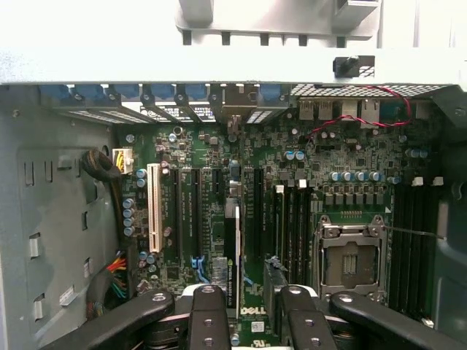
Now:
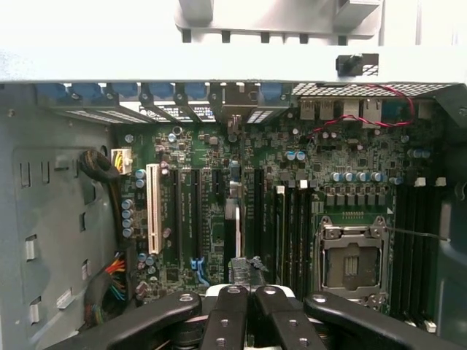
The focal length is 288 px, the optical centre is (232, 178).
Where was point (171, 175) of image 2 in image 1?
[172, 174]
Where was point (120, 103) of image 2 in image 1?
[122, 103]
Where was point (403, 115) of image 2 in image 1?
[401, 115]
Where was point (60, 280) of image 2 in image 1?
[62, 277]
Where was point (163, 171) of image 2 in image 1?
[164, 171]
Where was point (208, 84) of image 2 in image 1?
[208, 85]
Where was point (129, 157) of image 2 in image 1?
[130, 156]
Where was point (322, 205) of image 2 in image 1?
[321, 204]
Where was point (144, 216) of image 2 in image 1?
[145, 216]
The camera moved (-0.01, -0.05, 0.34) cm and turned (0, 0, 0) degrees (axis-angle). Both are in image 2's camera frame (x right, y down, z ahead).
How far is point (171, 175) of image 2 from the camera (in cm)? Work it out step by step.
In image 1: (172, 174)
Lens distortion: small
Without the rotation = (172, 174) rotated by (0, 0, 0) degrees = (172, 174)
Disparity in x = 172 − 171 = 1 px, too small to triangulate
Depth ≈ 27.5 cm
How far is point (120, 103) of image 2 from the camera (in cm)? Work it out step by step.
In image 1: (122, 103)
Lens distortion: small
Without the rotation = (122, 103) rotated by (0, 0, 0) degrees = (122, 103)
Disparity in x = 122 − 120 = 2 px, too small to triangulate
Depth ≈ 17.1 cm
